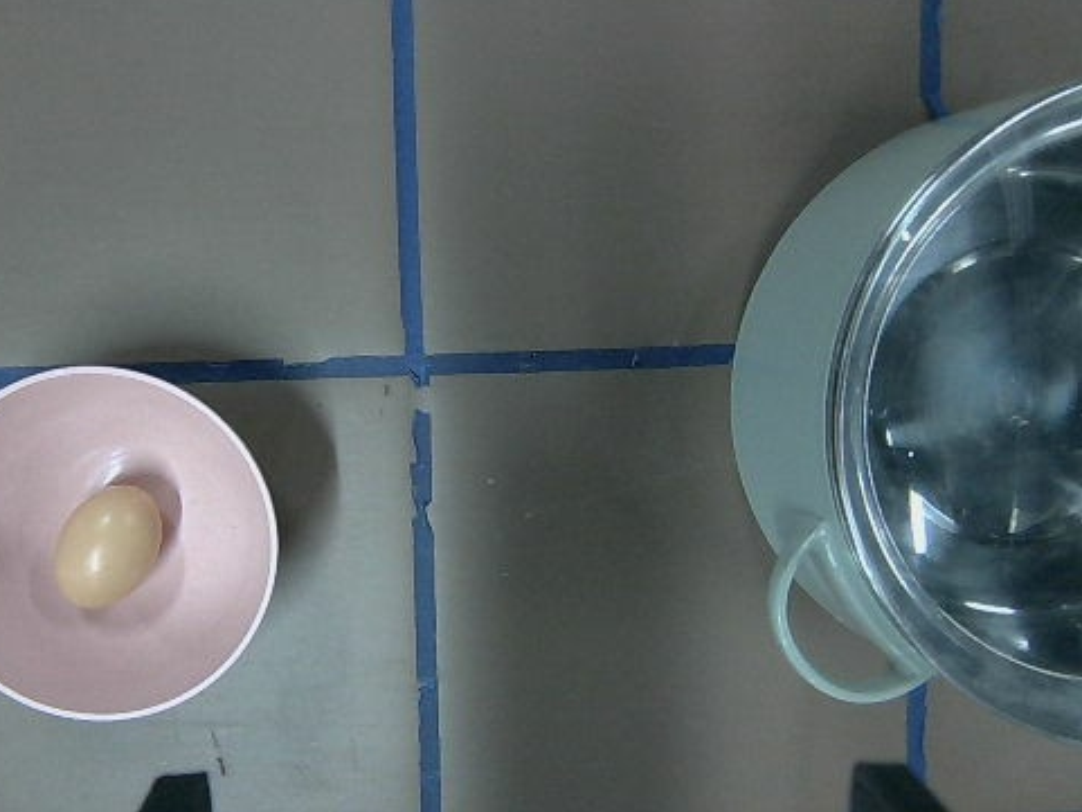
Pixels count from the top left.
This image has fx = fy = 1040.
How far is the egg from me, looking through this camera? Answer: 46.5 cm.
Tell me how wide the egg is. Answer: 5.7 cm.
